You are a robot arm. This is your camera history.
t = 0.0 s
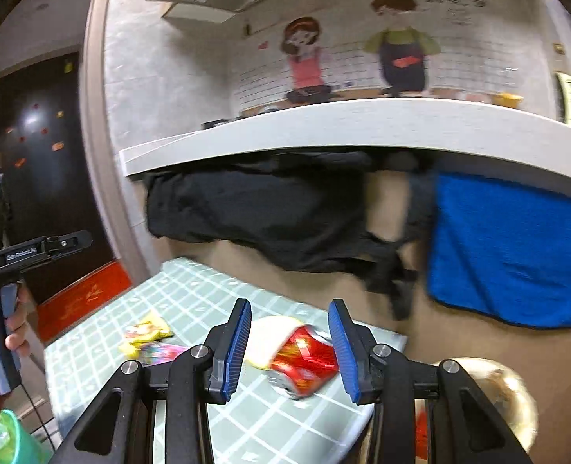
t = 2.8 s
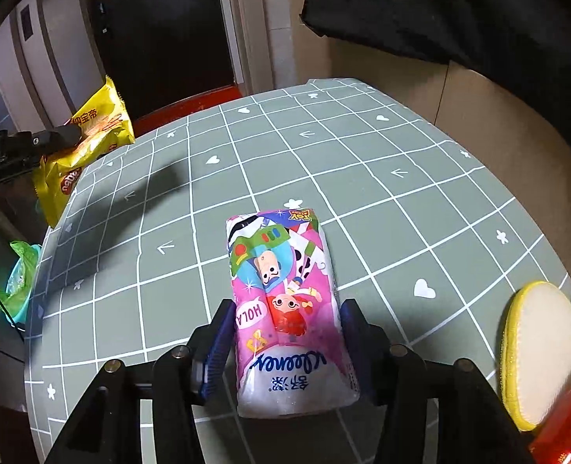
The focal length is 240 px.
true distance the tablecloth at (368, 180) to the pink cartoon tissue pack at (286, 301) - 0.13 m
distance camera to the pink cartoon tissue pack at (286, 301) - 0.10 m
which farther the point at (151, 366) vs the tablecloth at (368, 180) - The tablecloth at (368, 180)
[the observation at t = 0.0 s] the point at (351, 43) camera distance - 0.64 m
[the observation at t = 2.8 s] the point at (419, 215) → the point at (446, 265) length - 0.04 m
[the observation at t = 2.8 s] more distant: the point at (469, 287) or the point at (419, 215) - The point at (419, 215)
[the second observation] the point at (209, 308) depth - 0.13 m
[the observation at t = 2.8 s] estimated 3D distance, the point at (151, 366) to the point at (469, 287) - 0.17 m
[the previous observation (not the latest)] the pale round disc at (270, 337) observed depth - 0.35 m
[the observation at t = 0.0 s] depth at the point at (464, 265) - 0.22 m
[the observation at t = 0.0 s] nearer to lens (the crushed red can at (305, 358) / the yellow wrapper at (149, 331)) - The crushed red can
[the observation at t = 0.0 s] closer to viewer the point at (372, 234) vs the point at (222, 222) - The point at (372, 234)
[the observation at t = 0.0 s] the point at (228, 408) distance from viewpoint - 0.25 m
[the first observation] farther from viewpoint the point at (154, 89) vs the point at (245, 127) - The point at (154, 89)
